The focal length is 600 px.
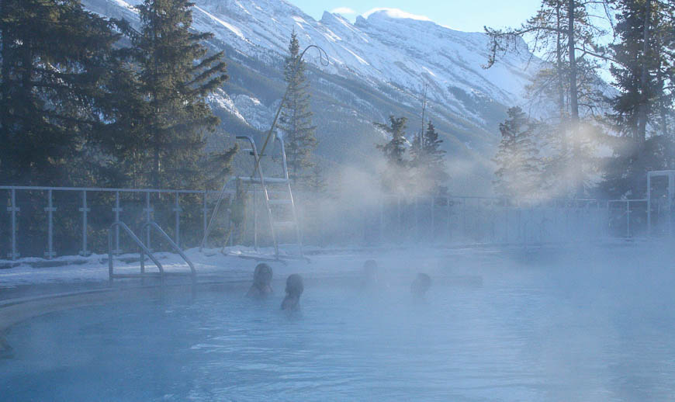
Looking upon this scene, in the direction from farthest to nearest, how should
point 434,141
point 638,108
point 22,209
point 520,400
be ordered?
point 434,141, point 638,108, point 22,209, point 520,400

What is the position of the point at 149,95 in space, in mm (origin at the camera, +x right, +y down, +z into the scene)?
(-6121, -3420, 19438)

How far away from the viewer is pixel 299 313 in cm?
718

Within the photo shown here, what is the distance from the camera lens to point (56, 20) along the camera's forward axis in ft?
47.0

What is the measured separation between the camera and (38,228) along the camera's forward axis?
30.7 ft

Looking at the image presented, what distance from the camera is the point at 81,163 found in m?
16.3

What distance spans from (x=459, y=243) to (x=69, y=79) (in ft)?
36.4

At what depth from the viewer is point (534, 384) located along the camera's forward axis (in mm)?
4449

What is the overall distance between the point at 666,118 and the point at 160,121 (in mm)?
24108

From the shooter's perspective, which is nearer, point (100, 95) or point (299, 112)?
point (100, 95)

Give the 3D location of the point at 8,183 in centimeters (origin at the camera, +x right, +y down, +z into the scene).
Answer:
(-767, -41, 1395)

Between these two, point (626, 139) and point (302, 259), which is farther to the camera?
point (626, 139)

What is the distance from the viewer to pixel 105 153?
1617 centimetres

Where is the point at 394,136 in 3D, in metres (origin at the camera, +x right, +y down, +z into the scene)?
(3.13, -3.56, 32.84)

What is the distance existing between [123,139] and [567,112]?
18.4 meters

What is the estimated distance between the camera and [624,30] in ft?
81.5

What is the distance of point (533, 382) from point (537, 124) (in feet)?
80.2

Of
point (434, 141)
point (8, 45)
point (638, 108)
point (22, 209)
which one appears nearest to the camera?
point (22, 209)

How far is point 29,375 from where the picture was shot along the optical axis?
13.7 feet

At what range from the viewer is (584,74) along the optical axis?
22.4 m

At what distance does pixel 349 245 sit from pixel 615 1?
14.2 metres

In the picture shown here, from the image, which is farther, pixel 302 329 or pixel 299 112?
pixel 299 112

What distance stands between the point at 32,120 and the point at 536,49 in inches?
654
